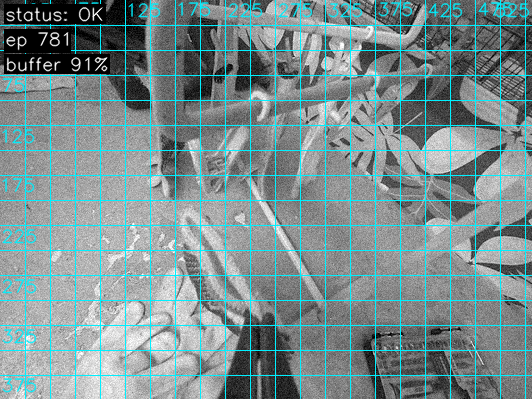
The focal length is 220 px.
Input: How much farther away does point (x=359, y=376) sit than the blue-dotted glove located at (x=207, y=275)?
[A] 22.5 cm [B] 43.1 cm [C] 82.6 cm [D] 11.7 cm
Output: [A]
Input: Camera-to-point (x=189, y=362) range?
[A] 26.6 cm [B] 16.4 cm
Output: [A]
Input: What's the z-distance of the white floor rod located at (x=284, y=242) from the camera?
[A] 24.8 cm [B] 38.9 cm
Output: [B]
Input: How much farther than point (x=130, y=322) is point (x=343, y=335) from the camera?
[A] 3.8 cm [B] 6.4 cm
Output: [B]
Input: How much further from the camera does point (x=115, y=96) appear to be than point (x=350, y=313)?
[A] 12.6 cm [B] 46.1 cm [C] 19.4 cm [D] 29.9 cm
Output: [A]
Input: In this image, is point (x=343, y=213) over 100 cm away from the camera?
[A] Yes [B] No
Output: [B]
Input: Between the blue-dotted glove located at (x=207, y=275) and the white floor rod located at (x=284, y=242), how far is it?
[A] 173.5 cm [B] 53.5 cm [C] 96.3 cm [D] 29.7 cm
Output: [D]
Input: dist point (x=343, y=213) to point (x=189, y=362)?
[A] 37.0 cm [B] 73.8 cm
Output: [A]
